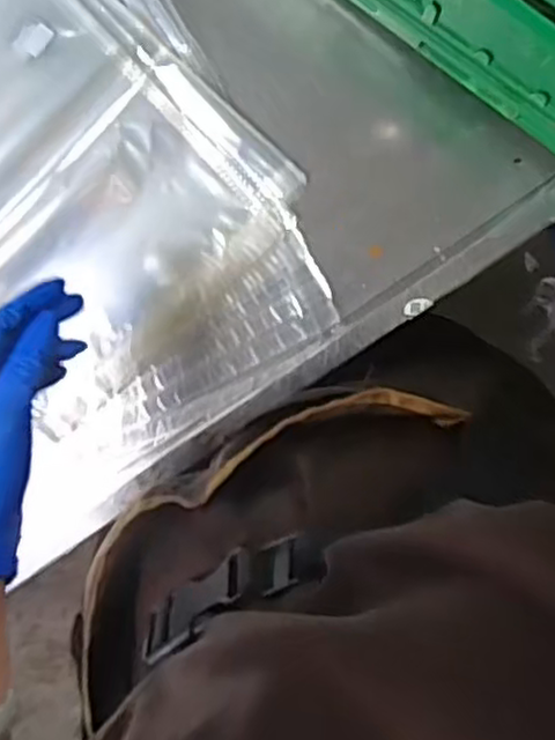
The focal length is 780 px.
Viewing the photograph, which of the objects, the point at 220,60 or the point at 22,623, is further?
the point at 22,623

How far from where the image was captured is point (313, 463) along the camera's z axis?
1.450 feet

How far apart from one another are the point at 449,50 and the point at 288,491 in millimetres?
338

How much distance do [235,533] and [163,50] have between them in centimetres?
37.6

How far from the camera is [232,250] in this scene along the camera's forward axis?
616 mm

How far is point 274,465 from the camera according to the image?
1.495 feet

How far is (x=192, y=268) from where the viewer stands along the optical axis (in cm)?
61.6

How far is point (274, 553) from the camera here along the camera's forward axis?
15.93 inches

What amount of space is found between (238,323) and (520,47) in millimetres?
297

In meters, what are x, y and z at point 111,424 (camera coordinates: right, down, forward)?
(-0.132, 0.037, 0.635)

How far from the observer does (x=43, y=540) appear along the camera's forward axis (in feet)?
2.060

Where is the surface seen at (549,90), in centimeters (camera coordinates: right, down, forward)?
(18.2, -18.8, 50.6)

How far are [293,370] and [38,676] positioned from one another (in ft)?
1.009

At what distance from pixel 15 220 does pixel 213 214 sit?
0.157 metres

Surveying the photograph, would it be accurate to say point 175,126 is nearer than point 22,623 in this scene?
Yes

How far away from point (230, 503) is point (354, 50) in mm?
449

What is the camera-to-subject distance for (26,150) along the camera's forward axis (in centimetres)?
59.0

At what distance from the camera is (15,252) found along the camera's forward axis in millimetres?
605

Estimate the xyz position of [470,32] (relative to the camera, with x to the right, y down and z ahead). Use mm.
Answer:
(132, -230, 505)

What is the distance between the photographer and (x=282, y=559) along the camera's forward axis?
0.400 m
